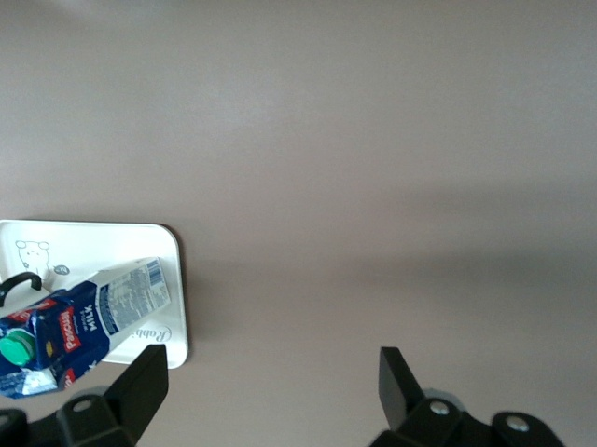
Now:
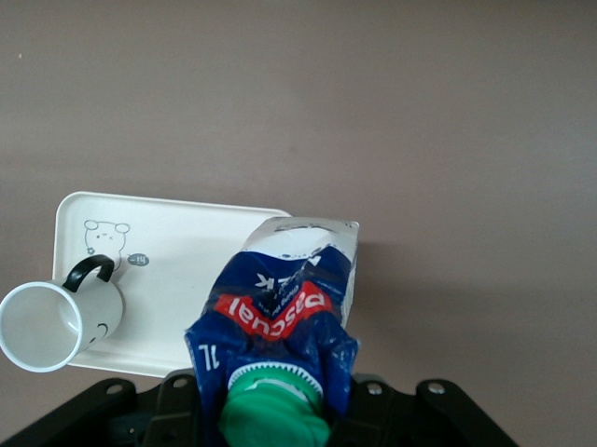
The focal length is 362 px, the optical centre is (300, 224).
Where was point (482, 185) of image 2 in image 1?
[329, 186]
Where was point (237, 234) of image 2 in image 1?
[129, 245]
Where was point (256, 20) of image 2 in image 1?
[105, 48]
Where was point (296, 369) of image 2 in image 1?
moved
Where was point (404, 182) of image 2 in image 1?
[258, 189]
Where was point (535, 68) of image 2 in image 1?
[370, 62]
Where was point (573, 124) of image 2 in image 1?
[412, 117]
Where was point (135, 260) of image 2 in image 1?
[59, 270]
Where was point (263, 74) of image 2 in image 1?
[121, 100]
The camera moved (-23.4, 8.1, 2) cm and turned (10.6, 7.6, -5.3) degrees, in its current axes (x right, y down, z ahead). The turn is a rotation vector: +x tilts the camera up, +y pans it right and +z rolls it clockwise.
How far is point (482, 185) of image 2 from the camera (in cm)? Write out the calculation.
Match in image 1: (329, 186)
Lens distortion: small
With the camera's turn undone = (329, 186) rotated by (-10.6, -7.6, 5.3) degrees = (281, 254)
Shift in x = 281 - 482 = -201 px
Pixels from centre = 281 - 300 = -19 px
Depth = (focal length * move right - pixels from centre * move ahead) / shift = (362 * (-23.4) - (-19) * 2) / (-201) = (-8470.8 - (-38)) / (-201) = -8432.8 / (-201) = 42.0 cm
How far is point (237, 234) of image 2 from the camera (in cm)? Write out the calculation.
Match in image 1: (129, 245)
Lens distortion: small
With the camera's turn undone = (129, 245) rotated by (-10.6, -7.6, 5.3) degrees = (56, 298)
Shift in x = 56 - 237 = -181 px
Pixels from centre = 56 - 300 = -244 px
Depth = (focal length * move right - pixels from centre * move ahead) / shift = (362 * (-23.4) - (-244) * 2) / (-181) = (-8470.8 - (-488)) / (-181) = -7982.8 / (-181) = 44.1 cm
